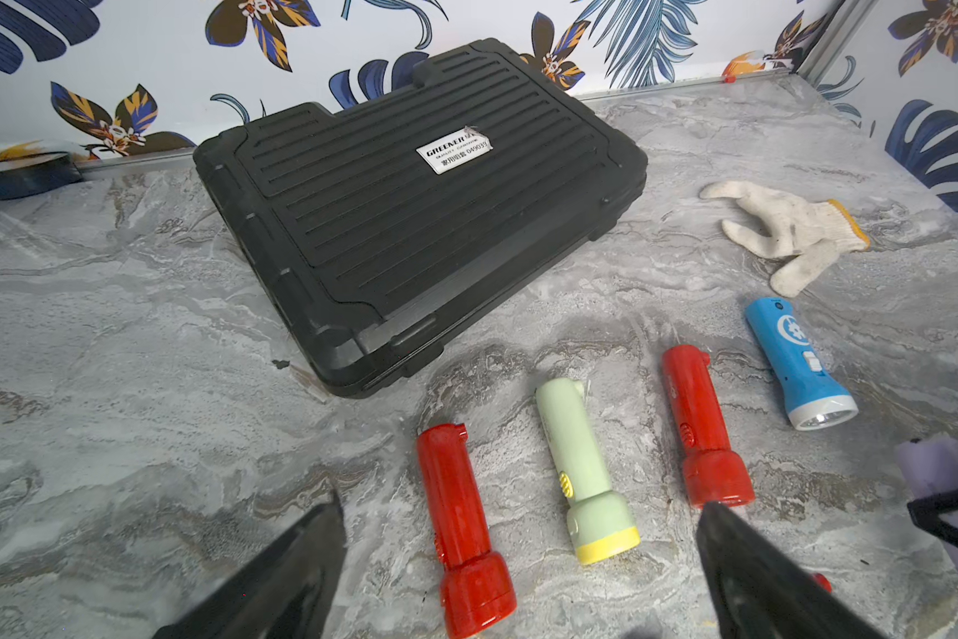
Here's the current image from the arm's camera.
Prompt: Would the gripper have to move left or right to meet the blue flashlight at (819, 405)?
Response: Right!

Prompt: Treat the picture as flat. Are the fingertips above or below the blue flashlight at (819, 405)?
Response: The fingertips appear below the blue flashlight at (819, 405) in the picture.

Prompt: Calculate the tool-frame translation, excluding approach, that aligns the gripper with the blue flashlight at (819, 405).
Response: You'd move 24.5cm right and 11.2cm down.

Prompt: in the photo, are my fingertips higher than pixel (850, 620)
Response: Yes.

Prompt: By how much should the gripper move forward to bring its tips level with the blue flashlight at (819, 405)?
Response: It's 17.8cm.

